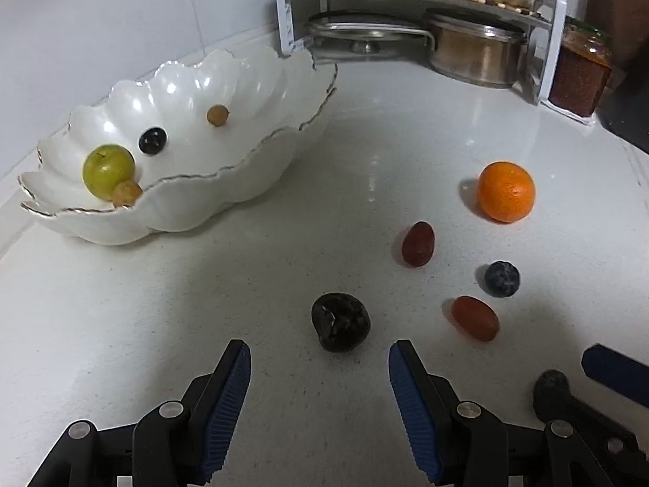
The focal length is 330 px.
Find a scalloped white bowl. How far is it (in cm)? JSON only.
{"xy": [238, 188], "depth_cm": 18.7}
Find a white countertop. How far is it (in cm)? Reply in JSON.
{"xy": [109, 327], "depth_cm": 17.6}
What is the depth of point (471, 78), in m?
0.381
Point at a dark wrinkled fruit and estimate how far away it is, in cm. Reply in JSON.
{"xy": [341, 322], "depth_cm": 15.0}
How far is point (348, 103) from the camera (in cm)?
34.3
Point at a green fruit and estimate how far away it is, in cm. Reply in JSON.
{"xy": [107, 169], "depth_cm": 21.6}
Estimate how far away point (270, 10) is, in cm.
44.2
